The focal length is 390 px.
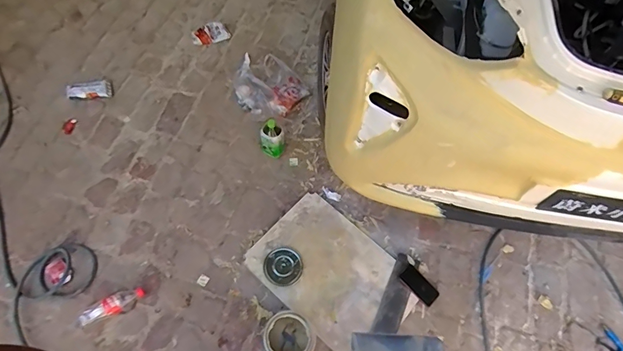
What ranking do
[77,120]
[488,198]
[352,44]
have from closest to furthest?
[352,44] < [488,198] < [77,120]

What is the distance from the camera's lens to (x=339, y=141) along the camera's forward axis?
3.982ft

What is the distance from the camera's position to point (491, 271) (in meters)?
1.501

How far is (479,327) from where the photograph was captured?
141.6cm

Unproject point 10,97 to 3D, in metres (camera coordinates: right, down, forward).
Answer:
(-1.358, -0.351, 1.776)

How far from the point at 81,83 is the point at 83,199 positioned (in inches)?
22.77

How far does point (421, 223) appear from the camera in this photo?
1.575m

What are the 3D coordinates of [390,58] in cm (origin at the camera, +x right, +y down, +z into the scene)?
(19.3, -28.4, 95.6)

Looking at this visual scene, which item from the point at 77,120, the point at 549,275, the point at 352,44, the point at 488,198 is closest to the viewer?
the point at 352,44

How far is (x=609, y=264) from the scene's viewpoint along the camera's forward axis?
5.008 feet

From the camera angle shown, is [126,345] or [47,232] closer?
[126,345]

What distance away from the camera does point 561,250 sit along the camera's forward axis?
1559 mm

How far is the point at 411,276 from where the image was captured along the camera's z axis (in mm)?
1481

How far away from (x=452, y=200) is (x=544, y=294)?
0.613 m

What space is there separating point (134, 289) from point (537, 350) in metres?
1.446

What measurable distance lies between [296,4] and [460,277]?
1542mm

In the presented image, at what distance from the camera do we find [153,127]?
1.735 metres

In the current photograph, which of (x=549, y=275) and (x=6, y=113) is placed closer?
(x=549, y=275)

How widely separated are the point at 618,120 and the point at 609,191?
0.223 metres

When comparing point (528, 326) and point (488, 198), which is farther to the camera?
point (528, 326)

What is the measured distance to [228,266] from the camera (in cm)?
147.3

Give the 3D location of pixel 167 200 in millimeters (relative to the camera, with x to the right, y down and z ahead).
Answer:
(-580, 100, 1581)

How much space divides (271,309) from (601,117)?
1135 millimetres
